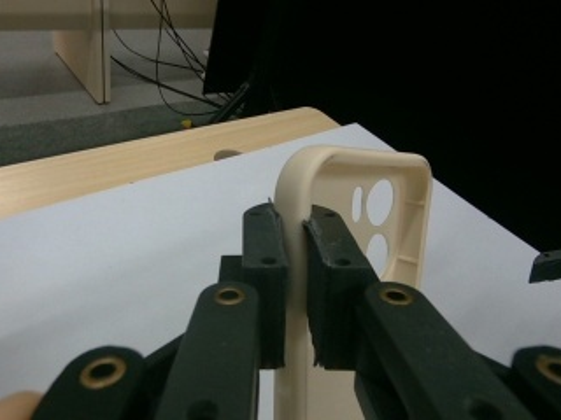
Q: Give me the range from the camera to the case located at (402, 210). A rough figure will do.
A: approximately 19 cm
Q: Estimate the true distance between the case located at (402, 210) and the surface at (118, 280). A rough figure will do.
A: approximately 24 cm
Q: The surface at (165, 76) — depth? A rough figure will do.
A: approximately 198 cm
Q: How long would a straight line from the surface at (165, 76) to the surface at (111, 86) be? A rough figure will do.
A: approximately 31 cm
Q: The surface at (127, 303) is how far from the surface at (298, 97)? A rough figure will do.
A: approximately 126 cm
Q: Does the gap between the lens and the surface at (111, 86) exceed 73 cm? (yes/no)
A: yes
